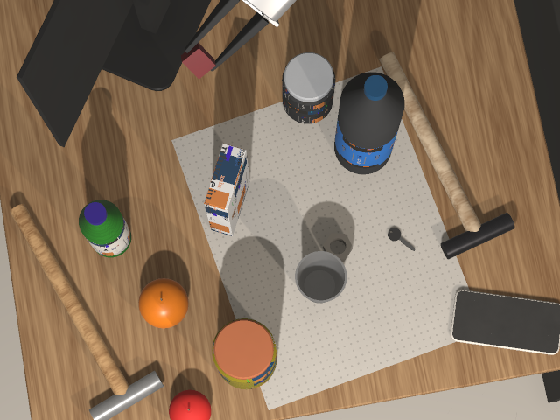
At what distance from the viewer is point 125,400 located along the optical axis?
202.2 cm

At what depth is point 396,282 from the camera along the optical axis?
2082 millimetres

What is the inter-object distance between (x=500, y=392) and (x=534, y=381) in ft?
0.25

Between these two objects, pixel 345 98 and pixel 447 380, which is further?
pixel 447 380

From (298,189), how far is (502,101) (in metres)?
0.34

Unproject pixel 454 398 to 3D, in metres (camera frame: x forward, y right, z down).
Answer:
(2.977, 0.371, 0.401)

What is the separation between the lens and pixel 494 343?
205.4 cm

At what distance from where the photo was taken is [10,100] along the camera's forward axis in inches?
84.36

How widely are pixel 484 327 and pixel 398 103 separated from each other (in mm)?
390

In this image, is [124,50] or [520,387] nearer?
[124,50]

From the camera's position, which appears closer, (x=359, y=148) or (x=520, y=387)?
(x=359, y=148)

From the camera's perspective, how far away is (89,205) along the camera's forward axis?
1.92 m

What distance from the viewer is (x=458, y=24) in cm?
216.5

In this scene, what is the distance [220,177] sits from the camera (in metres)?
1.92

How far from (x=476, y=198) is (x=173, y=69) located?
0.50 metres

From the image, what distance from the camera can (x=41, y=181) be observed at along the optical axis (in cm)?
211.6

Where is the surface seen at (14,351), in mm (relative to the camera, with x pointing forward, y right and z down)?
(3002, -569, 303)

